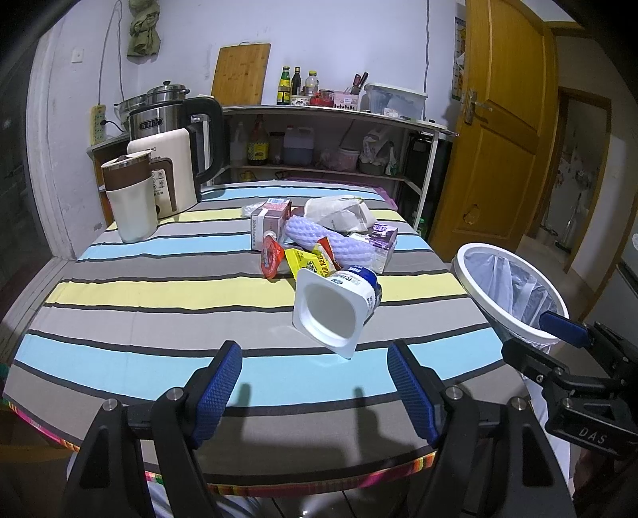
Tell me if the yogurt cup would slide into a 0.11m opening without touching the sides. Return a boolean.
True
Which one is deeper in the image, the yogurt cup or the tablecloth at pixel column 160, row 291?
It's the tablecloth.
